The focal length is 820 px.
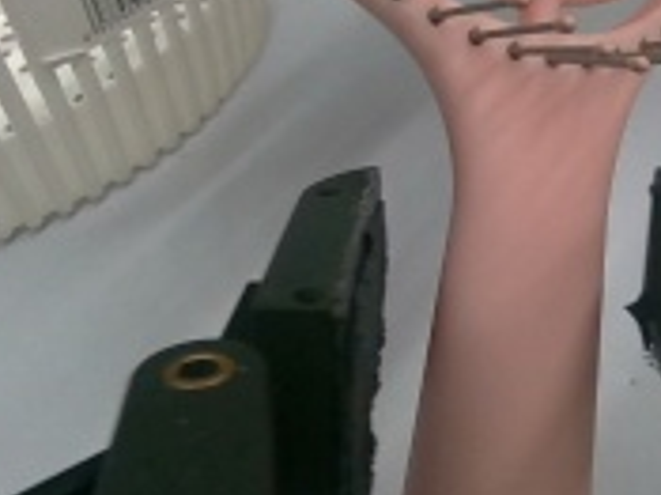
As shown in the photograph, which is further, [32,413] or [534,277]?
[32,413]

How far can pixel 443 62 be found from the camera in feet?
0.280

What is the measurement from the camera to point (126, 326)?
0.627 feet

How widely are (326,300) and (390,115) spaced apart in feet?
0.508

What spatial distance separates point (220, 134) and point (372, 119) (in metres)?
0.041

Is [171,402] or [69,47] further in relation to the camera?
[69,47]

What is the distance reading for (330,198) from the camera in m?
0.093

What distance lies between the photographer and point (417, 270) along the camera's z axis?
19.1 centimetres

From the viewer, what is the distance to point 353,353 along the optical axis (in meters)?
0.079

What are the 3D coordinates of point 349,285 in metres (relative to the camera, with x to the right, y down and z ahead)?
(0.002, 0.004, 0.079)

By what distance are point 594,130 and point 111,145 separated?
0.470 feet

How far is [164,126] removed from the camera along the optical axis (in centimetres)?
21.3

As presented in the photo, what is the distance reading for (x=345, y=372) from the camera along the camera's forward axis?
0.253ft

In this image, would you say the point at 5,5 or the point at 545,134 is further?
the point at 5,5

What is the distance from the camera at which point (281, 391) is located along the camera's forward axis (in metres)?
0.077

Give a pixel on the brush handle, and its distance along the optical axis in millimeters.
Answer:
(515, 338), 83 millimeters

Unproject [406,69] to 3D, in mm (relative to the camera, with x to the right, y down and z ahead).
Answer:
(22, -52, 235)

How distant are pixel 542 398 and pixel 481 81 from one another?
3.3 cm
